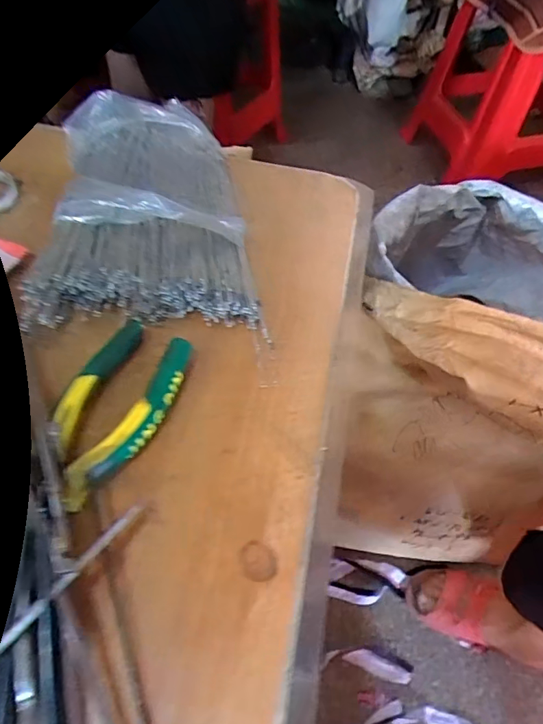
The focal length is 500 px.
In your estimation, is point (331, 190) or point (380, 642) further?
point (380, 642)

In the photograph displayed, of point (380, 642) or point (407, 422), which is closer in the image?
point (407, 422)

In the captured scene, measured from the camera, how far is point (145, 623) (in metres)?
0.234

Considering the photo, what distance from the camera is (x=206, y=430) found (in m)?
0.297

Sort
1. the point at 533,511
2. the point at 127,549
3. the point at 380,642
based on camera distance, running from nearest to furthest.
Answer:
1. the point at 127,549
2. the point at 533,511
3. the point at 380,642

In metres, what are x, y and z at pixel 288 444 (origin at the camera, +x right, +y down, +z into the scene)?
(0.010, 0.049, 0.297)

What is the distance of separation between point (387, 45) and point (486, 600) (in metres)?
1.738

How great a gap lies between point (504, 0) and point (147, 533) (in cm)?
158.7

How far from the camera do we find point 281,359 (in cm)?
33.1

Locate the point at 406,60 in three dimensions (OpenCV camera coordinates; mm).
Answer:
(486, -1082, 1791)

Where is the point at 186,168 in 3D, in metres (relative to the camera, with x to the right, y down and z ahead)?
(-0.071, -0.161, 0.414)

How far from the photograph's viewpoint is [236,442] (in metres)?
0.296

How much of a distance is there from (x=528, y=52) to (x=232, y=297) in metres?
1.243

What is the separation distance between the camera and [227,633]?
0.237 m

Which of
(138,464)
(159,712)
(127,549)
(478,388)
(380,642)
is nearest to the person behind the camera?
(159,712)

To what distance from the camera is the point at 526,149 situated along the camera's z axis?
140.3cm

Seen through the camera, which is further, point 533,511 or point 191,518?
point 533,511

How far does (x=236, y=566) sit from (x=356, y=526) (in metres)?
0.566

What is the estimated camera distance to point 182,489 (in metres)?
0.276

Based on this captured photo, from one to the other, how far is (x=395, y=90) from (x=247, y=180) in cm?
168.3

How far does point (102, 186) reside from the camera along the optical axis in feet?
1.179

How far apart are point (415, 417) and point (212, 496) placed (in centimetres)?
40.6

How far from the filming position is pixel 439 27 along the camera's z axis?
1867mm
